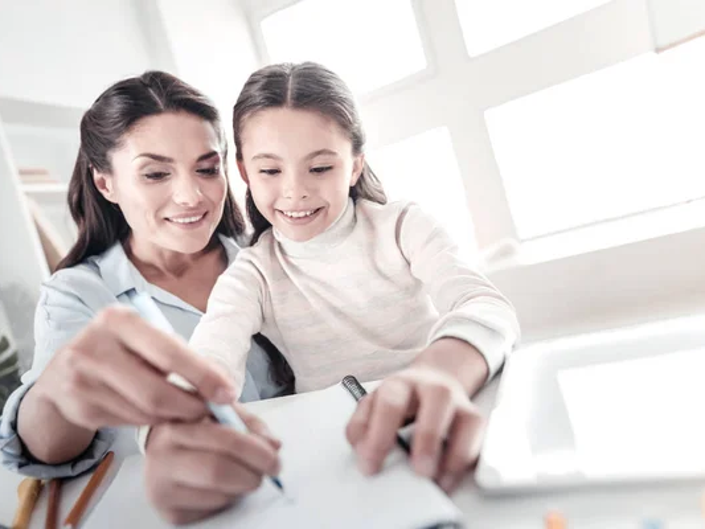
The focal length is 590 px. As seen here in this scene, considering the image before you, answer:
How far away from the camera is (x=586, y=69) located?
0.47 metres

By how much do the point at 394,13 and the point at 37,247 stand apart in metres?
0.46

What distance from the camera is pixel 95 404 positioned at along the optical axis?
0.21 metres

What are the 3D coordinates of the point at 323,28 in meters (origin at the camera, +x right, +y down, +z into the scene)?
(-0.03, -0.20, 0.51)

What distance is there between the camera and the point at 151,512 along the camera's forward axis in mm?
237

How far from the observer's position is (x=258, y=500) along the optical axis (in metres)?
0.22

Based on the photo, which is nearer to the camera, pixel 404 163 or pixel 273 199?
pixel 273 199

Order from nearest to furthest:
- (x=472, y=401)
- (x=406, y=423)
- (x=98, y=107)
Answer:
(x=406, y=423)
(x=472, y=401)
(x=98, y=107)

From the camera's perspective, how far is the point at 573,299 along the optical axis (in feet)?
1.85

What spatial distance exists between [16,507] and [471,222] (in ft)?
1.25

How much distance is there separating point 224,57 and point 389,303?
0.28 meters

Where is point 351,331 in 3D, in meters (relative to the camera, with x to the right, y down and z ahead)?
(0.00, 0.05, 0.47)

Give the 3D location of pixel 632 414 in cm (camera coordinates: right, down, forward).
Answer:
(10, 6, 22)

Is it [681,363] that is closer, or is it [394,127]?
[681,363]

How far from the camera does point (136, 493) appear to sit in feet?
0.85

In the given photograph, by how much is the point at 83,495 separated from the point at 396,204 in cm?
32

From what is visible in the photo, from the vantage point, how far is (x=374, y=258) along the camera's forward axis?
1.62 ft

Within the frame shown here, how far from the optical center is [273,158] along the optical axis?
427 mm

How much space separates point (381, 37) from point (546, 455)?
38 cm

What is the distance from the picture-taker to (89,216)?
584 millimetres

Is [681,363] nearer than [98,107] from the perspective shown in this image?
Yes

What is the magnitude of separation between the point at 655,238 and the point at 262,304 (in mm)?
353

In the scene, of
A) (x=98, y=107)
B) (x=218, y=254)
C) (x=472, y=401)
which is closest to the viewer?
(x=472, y=401)
